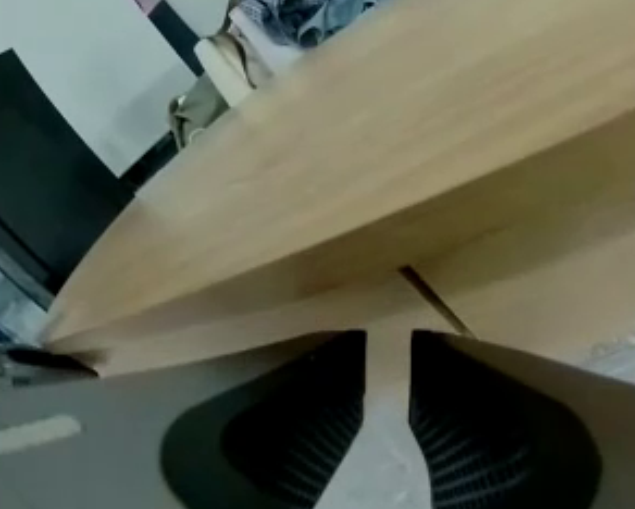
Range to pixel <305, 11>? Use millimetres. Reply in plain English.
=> The distance between the lens and pixel <305, 11> is 666 millimetres.
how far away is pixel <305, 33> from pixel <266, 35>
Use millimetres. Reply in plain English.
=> A string stretched from pixel <266, 35> to pixel <305, 33> would measure 100 millimetres.
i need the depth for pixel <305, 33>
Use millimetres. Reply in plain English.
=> Pixel <305, 33> sits 674 millimetres from the camera.
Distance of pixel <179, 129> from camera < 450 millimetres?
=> no
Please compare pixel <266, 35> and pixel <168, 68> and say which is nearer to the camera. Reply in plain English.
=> Of pixel <266, 35> and pixel <168, 68>, the camera is closer to pixel <266, 35>.
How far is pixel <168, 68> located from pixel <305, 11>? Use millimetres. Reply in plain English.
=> The real-world distance between pixel <168, 68> and pixel <305, 11> is approximately 660 millimetres.
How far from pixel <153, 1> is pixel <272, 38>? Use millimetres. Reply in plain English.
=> Taking depth into account, pixel <272, 38> and pixel <153, 1> are 668 millimetres apart.
